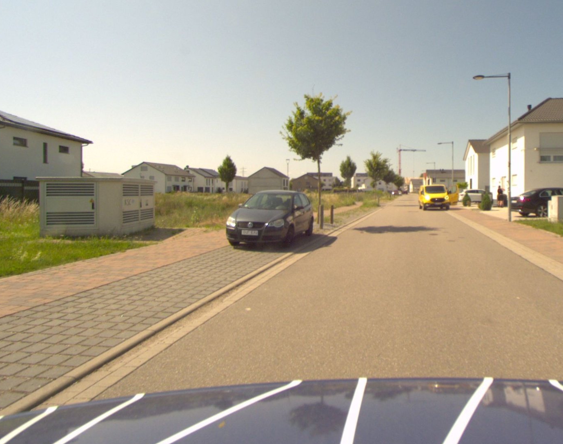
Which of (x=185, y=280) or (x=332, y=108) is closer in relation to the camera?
(x=185, y=280)

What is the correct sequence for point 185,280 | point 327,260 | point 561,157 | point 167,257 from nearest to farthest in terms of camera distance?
point 185,280 < point 327,260 < point 167,257 < point 561,157

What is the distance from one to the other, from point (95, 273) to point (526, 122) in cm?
2386

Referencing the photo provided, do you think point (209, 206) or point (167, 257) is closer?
point (167, 257)

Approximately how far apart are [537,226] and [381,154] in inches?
1059

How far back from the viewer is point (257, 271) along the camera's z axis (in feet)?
25.9

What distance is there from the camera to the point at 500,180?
27.6m

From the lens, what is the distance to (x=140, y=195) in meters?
13.4

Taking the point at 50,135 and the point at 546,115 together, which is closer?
the point at 546,115

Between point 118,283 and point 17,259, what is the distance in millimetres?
3067

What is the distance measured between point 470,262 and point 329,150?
896cm

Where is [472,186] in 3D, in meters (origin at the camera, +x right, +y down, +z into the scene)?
(22.56, -4.09, 39.70)

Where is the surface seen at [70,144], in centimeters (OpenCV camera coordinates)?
(-1865, -741, 3923)

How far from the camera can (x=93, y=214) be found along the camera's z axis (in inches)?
466

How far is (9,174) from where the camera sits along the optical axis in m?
32.2

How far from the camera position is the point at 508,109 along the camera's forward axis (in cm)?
1382

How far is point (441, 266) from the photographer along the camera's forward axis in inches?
288

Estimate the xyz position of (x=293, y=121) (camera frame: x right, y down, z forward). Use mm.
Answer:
(606, -3956, 14629)

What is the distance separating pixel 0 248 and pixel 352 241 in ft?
29.0

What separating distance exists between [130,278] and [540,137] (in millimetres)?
24390

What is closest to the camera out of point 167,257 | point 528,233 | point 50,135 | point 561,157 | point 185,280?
point 185,280

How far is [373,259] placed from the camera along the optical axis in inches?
338

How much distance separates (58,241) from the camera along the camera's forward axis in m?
10.2
